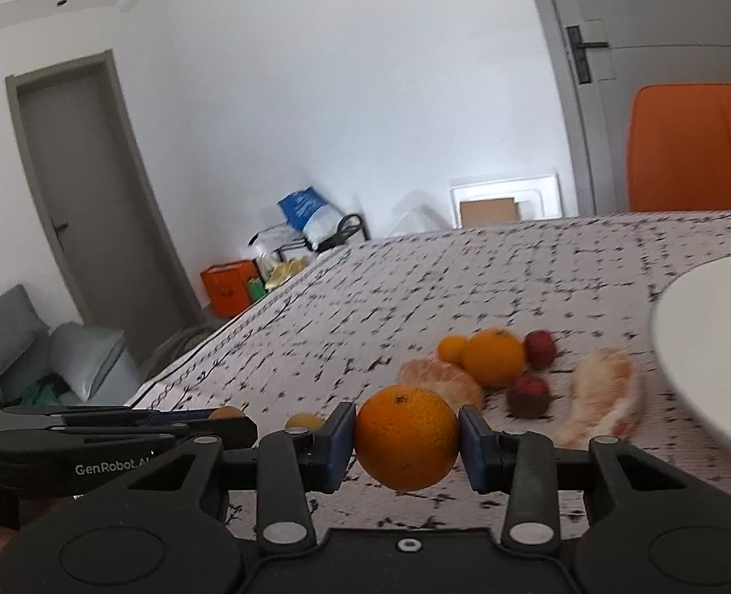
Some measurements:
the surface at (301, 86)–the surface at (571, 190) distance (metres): 1.3
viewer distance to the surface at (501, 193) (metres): 1.6
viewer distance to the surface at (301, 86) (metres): 1.9
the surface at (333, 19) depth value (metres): 1.6
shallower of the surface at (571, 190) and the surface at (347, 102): surface at (571, 190)
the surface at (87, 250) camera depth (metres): 2.2
